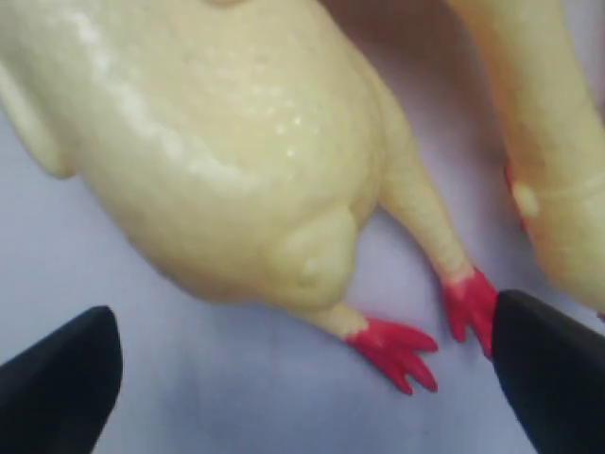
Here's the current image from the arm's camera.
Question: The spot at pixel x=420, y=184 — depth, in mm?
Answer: 170 mm.

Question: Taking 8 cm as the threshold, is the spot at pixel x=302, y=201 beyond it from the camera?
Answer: Yes.

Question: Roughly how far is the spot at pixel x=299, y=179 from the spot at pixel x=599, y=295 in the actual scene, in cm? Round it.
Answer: 11 cm.

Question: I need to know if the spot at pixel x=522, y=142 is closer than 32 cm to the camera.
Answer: Yes.

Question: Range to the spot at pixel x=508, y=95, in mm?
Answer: 133 mm.

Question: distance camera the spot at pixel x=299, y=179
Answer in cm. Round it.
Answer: 11 cm.

